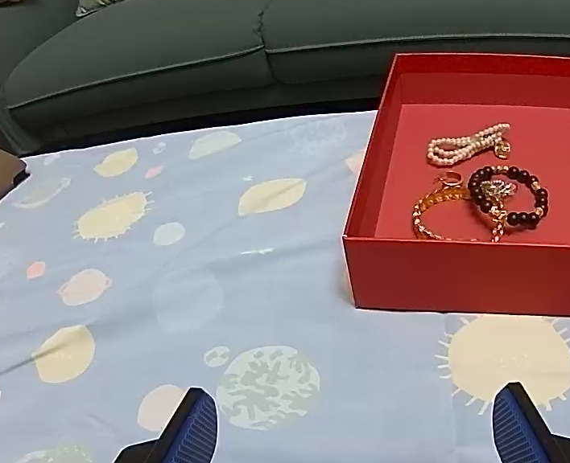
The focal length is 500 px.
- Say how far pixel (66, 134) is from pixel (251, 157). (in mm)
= 966
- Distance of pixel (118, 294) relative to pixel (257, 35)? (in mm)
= 730
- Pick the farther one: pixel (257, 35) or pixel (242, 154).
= pixel (257, 35)
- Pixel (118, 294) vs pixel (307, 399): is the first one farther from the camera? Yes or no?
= yes
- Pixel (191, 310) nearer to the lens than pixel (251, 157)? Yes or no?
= yes
